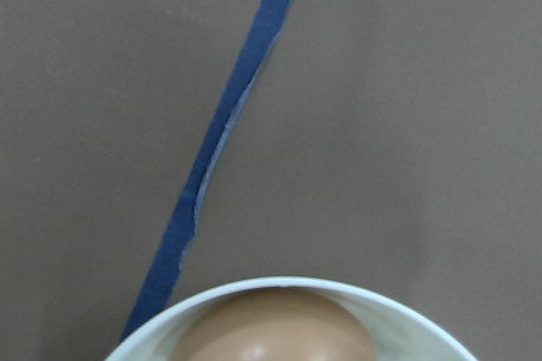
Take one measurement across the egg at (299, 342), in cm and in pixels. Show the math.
True span ≈ 5.7 cm
Endpoints: (178, 342), (373, 342)
Span in the image = 373 - 178 = 195 px
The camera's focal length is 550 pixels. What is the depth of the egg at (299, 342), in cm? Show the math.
Depth = focal length × true span / span in the image = 550 × 5.7 / 195 = 16.1 cm
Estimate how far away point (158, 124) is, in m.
0.187
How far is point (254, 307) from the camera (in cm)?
15.6
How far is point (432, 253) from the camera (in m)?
0.180
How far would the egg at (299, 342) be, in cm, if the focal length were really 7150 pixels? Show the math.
Depth = focal length × true span / span in the image = 7150 × 5.7 / 195 = 209.0 cm
